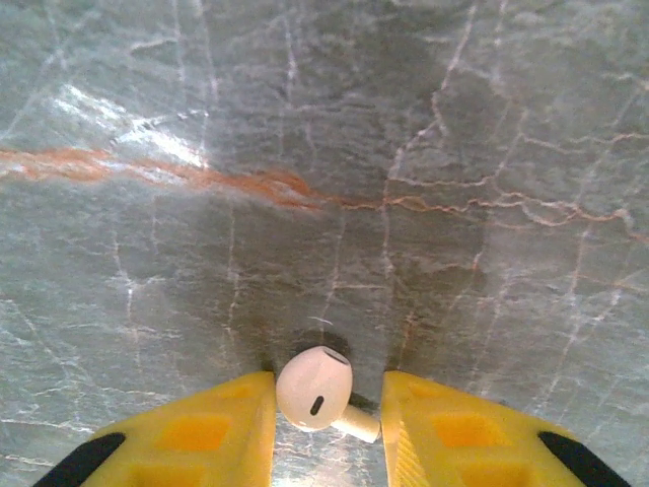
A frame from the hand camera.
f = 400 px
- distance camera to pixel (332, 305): 7.8 cm.
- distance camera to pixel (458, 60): 5.1 cm.
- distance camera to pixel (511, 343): 8.2 cm.
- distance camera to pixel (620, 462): 10.6 cm.
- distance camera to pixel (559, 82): 5.2 cm.
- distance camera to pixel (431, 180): 6.1 cm.
